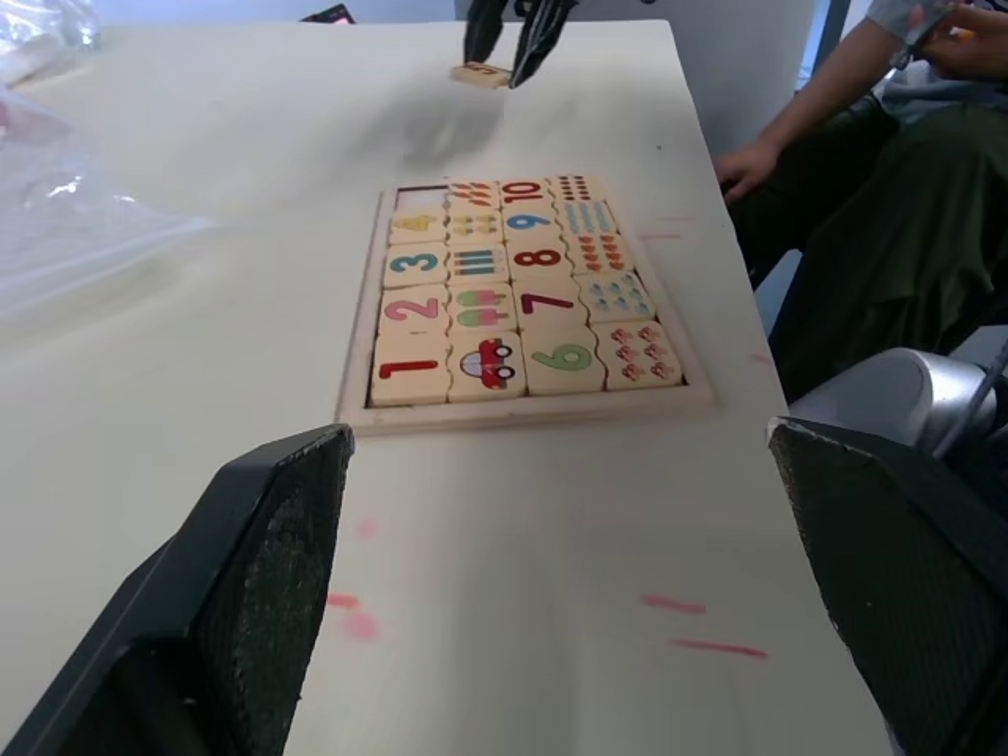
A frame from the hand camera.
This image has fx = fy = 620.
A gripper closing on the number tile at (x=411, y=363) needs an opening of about 1 inch.
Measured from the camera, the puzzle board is 10 inches away.
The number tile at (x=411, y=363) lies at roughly 9 inches from the camera.
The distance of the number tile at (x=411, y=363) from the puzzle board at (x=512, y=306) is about 2 inches.
